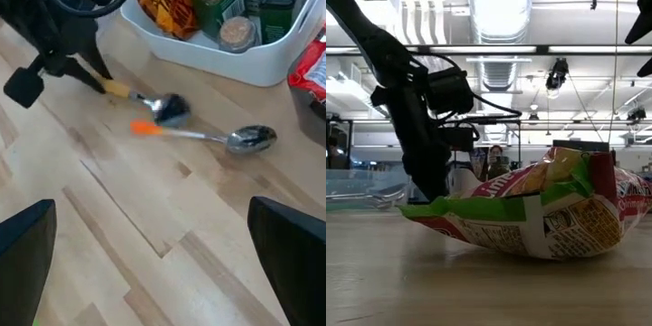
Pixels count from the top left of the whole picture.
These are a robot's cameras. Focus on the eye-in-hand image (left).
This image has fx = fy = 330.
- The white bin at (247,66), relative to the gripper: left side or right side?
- right
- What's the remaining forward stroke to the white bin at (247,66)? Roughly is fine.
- 24 cm
